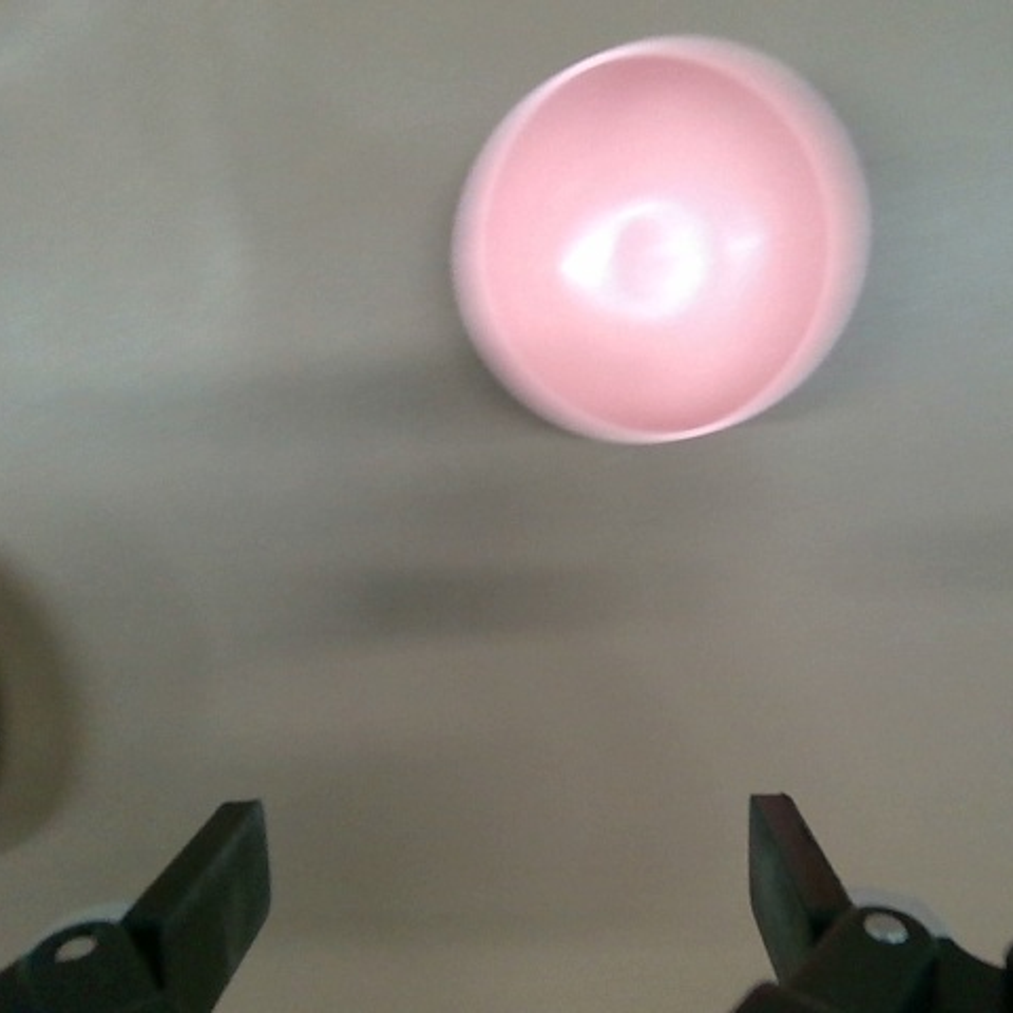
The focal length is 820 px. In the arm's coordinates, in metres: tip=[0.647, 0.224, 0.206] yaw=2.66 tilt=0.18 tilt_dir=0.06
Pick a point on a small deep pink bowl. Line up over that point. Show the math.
Small deep pink bowl: at (661, 231)
Spot straight below the gripper: (609, 545)
Gap right in the image ≈ 0.023 m
Gap up in the image ≈ 0.134 m
Image right, in the arm's axes = (cos(yaw), sin(yaw)) = (cos(2.66), sin(2.66)) = (-0.886, 0.463)
Image up, in the arm's axes = (-sin(yaw), cos(yaw)) = (-0.463, -0.886)
Move = gap right × image right + gap up × image up = 0.023 × (-0.886, 0.463) + 0.134 × (-0.463, -0.886) = (-0.082, -0.108) m
Goal = tip + move = (0.647, 0.224) + (-0.082, -0.108) = (0.565, 0.116) m
Distance to move = √((-0.082)² + (-0.108)²) = 0.136 m
Lined up before moving (within 0.02 m)? 0.136 ≥ 0.02, so no
